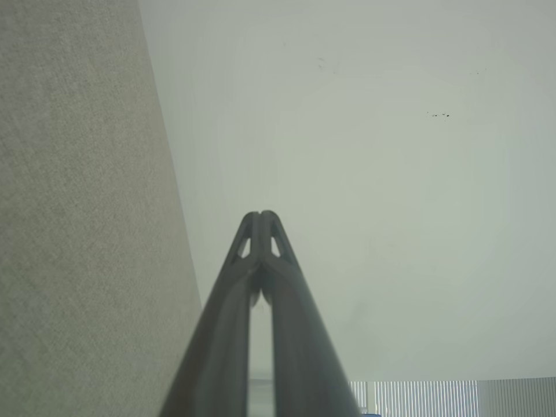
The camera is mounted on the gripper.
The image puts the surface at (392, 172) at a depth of 65.7 cm.
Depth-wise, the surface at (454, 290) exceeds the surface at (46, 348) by 71.2 cm.
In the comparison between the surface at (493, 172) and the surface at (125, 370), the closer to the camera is the surface at (125, 370).
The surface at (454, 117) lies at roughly 58.3 cm from the camera.
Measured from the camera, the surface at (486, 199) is 70.6 cm away.
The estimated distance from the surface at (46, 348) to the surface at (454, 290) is 100.6 cm.
